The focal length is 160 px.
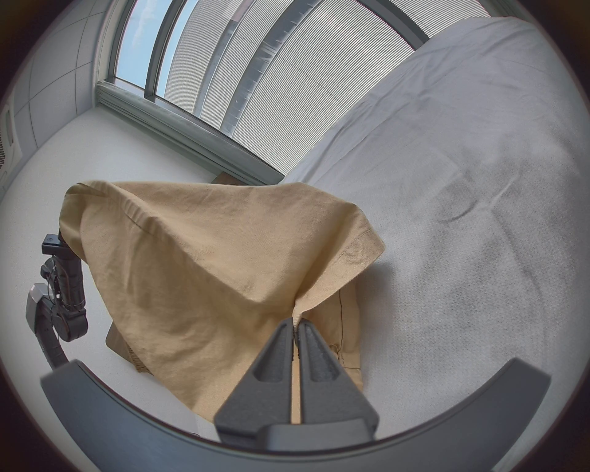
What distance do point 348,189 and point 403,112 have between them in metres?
0.20

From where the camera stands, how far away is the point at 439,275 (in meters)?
0.09

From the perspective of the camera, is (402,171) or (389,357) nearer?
(389,357)

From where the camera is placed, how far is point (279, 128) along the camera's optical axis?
1050mm

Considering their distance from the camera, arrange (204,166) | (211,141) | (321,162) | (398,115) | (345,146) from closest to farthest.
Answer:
(398,115), (345,146), (321,162), (211,141), (204,166)

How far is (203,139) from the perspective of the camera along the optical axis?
103.0 centimetres

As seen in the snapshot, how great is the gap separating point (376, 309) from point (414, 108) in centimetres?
34.0

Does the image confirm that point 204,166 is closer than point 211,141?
No

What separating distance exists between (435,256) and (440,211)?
0.04 metres

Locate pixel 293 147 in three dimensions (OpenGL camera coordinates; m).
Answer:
(-0.013, 0.686, -1.131)

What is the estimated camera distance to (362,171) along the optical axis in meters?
0.25

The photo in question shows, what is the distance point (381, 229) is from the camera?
0.521ft

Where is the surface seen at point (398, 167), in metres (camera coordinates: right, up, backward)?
(0.136, 0.090, -0.177)

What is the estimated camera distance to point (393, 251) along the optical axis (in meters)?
0.13

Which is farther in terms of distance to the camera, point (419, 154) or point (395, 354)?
point (419, 154)

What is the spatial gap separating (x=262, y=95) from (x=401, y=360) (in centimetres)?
136.7

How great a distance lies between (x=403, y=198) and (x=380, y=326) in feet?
0.43

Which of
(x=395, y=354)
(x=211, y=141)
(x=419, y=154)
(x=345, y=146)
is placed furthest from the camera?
(x=211, y=141)

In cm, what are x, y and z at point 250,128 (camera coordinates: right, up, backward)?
(-35.5, 85.7, -108.9)

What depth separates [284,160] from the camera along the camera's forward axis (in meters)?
1.23

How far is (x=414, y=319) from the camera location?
0.288ft

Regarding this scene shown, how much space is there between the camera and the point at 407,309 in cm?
9.6

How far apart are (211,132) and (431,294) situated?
4.901ft
